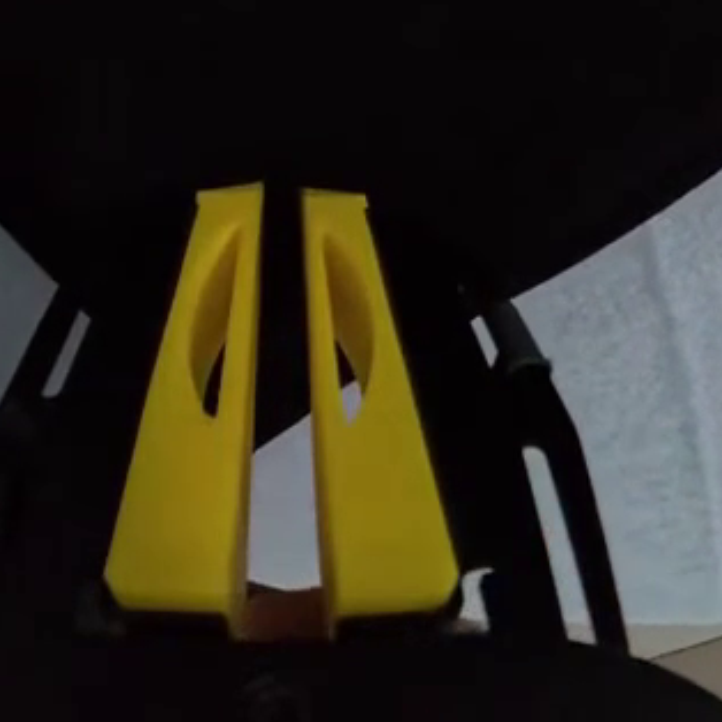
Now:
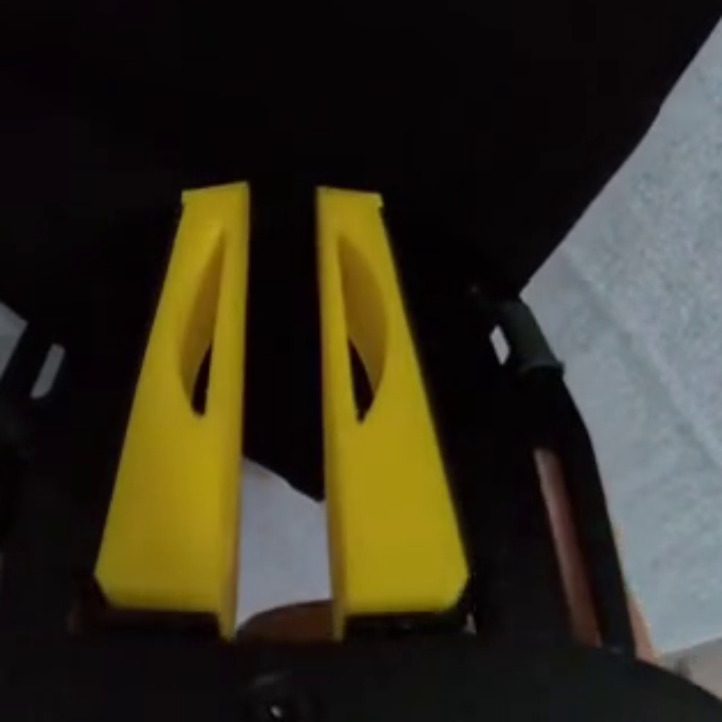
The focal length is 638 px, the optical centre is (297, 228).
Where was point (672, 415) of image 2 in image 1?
[682, 410]
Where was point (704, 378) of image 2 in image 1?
out of view
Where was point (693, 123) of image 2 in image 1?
out of view
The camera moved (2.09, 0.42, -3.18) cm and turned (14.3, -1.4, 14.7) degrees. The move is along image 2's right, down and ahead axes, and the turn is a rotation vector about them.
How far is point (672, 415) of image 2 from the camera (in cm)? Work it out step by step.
Same point in image 1: (682, 410)
Lens distortion: too large to triangulate
Depth ≈ 21.5 cm
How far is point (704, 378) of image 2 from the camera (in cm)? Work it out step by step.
Same point in image 1: out of view, so can't triangulate
Depth ≈ 21.0 cm
